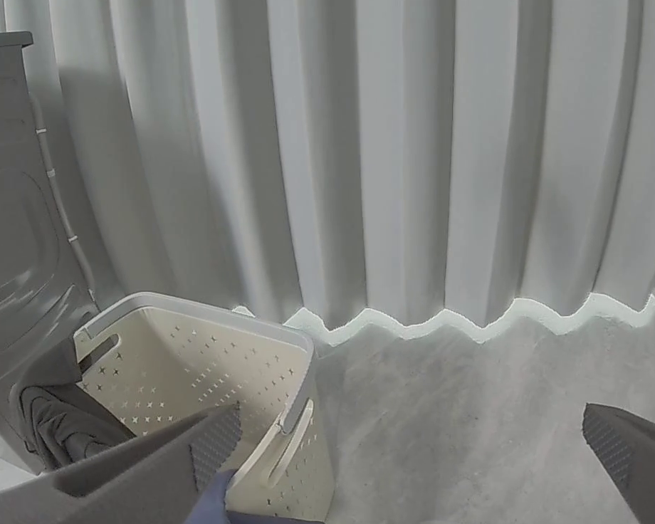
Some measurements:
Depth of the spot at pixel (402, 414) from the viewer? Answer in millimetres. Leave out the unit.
753
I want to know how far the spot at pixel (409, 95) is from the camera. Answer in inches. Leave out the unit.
26.5
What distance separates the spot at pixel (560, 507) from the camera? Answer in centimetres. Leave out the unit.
49.8
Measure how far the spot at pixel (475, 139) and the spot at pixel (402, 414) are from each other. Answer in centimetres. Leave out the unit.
60.6
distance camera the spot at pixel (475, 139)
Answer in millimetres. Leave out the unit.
712
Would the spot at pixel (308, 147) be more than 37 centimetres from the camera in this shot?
yes
